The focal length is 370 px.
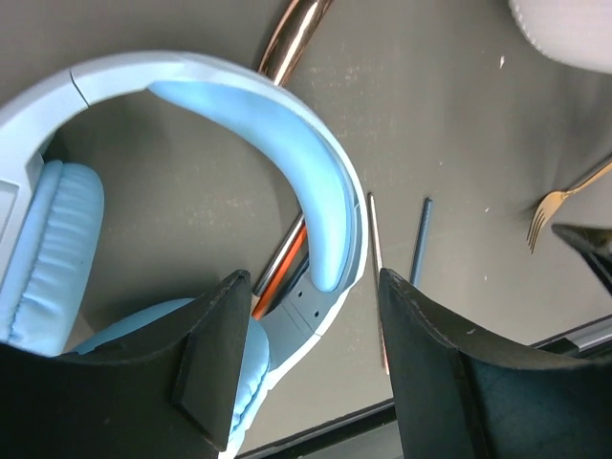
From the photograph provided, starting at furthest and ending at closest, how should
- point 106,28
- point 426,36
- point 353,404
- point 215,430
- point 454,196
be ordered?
point 353,404, point 454,196, point 426,36, point 106,28, point 215,430

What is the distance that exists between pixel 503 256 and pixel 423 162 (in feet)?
0.45

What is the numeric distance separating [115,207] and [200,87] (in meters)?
0.10

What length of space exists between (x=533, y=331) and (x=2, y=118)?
0.46 meters

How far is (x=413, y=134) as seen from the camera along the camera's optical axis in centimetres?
23.3

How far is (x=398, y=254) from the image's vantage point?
279 mm

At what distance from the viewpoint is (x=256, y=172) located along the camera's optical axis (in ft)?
0.69

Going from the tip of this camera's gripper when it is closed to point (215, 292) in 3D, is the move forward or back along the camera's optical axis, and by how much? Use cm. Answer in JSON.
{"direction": "back", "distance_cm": 3.1}

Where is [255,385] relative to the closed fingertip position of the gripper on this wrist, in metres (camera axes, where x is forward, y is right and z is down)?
(0.036, -0.028, 0.058)

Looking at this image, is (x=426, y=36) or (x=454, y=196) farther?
(x=454, y=196)

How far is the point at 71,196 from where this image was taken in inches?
5.17

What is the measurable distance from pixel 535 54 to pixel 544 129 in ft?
0.18

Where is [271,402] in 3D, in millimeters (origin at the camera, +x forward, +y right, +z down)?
(314, -34, 145)

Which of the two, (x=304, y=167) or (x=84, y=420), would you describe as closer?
(x=84, y=420)

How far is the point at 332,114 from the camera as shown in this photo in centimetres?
21.0

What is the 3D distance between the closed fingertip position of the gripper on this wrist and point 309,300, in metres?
0.09

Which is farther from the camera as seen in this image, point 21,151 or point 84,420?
point 21,151

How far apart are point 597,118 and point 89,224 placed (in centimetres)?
33.7

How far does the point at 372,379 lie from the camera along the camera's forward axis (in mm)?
344

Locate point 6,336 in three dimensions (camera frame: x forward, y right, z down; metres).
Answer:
(0.113, -0.093, 0.032)

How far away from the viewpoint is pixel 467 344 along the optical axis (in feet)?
0.25

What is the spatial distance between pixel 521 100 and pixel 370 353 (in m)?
0.23

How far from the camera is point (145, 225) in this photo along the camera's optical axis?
20.6 centimetres

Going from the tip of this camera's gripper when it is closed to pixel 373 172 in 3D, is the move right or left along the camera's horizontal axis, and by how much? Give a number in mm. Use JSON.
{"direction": "right", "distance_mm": 39}

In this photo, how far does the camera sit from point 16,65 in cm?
15.5

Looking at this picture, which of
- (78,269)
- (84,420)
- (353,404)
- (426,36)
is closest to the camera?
(84,420)

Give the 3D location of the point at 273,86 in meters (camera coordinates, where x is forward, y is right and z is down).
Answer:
(0.147, -0.015, -0.057)
